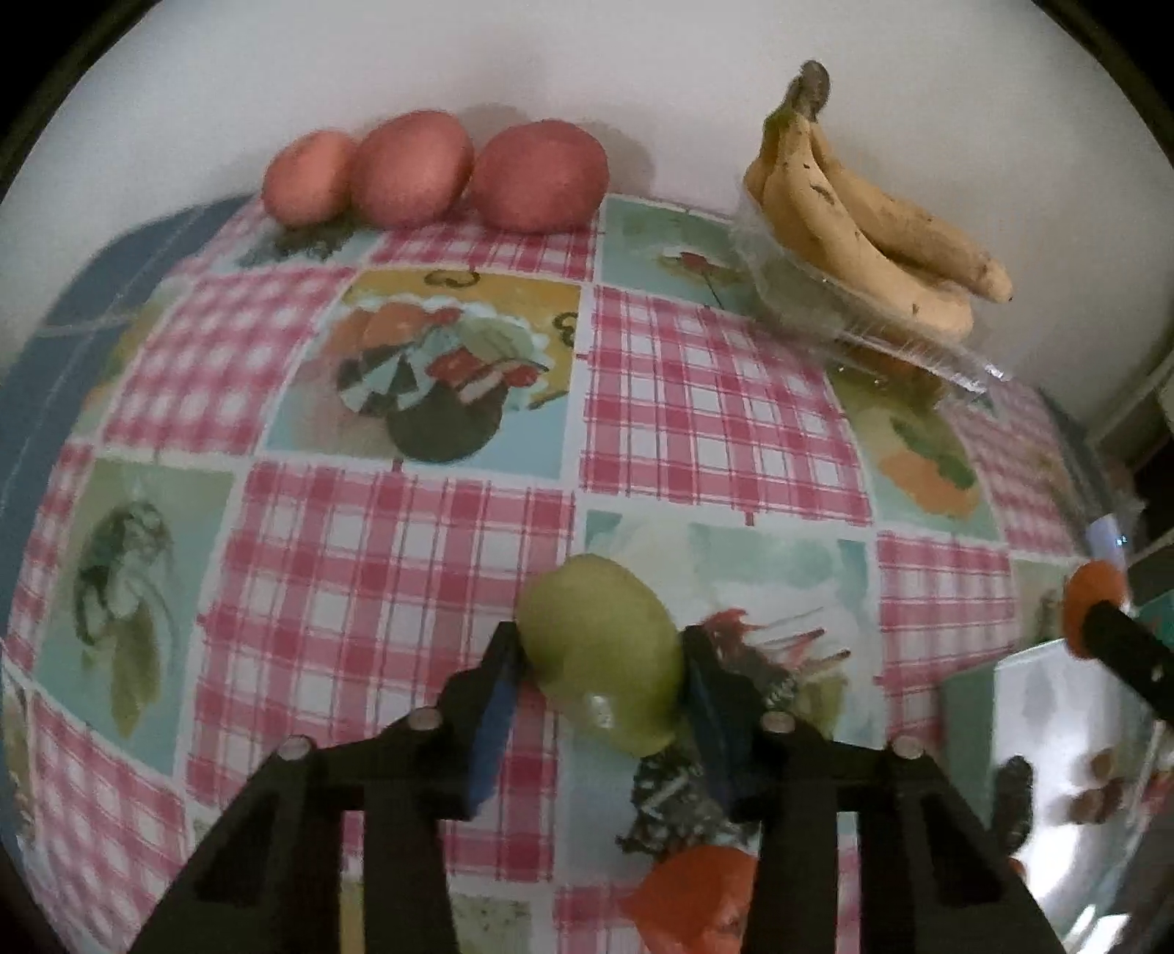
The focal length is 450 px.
**For a two-finger grasp, how wide is the green pear located at (601, 643)? Report lengths in centimetres. Answer in a sentence.**
The span of the green pear located at (601, 643) from edge to edge is 3.7 cm.

